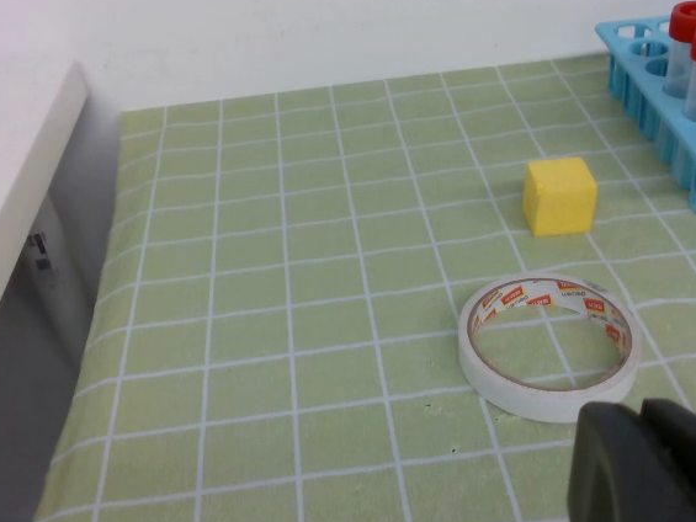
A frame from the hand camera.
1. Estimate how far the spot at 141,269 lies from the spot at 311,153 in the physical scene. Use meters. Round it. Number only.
0.18
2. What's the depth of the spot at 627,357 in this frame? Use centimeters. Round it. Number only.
40
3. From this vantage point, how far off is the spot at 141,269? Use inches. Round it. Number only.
21
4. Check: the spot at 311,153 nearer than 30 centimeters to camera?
nope
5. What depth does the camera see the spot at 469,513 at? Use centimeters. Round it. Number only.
36
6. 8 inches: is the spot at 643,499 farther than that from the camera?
nope
